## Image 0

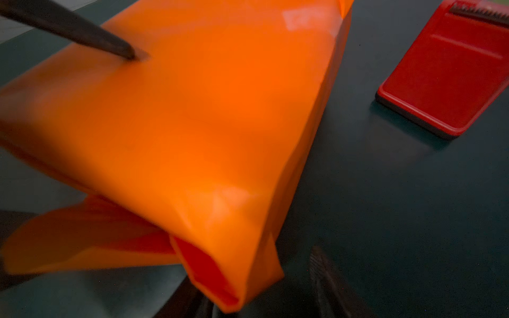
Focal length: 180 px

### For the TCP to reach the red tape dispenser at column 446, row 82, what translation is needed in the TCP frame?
right 11.9cm; up 7.4cm; forward 5.7cm

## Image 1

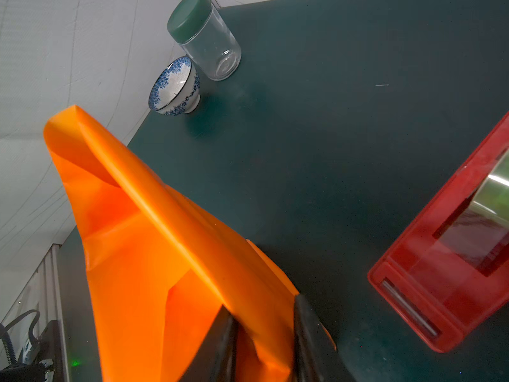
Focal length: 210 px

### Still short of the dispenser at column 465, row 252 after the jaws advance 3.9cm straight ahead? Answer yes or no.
no

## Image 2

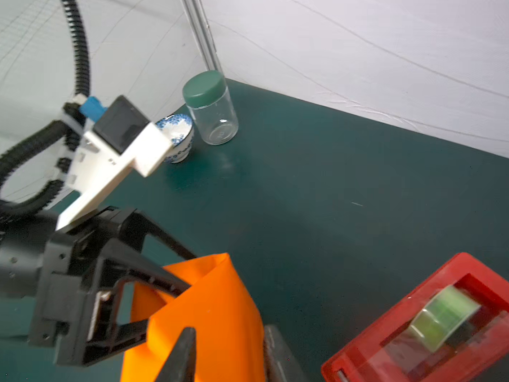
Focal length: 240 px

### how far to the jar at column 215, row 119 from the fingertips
41.7cm

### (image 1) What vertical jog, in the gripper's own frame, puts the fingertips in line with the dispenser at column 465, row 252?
up 0.5cm

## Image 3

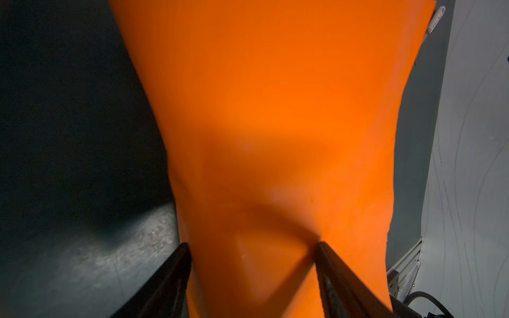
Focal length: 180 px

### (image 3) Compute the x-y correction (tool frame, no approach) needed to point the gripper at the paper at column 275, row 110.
right 0.8cm; up 7.4cm

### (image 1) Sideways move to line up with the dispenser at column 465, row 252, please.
right 11.0cm

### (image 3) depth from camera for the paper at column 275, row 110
5.7cm

